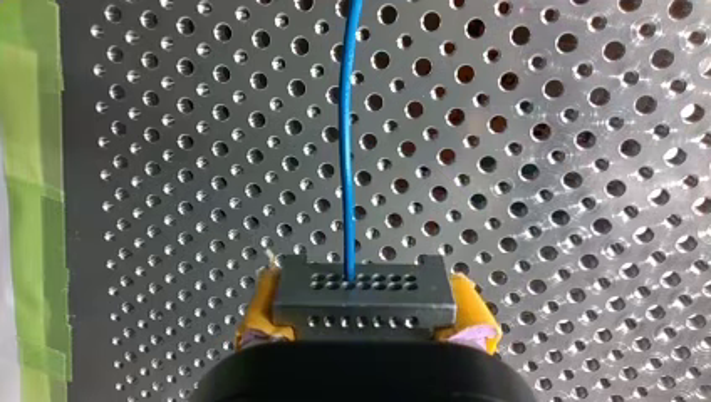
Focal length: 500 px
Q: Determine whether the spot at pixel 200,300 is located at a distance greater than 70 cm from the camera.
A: No
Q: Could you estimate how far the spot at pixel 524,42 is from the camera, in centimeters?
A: 22.8 cm
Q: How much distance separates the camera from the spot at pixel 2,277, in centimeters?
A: 34.5 cm
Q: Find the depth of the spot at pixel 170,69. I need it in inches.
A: 10.4 in
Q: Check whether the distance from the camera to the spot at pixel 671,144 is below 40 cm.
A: Yes
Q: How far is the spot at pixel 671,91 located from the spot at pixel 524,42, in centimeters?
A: 6.7 cm
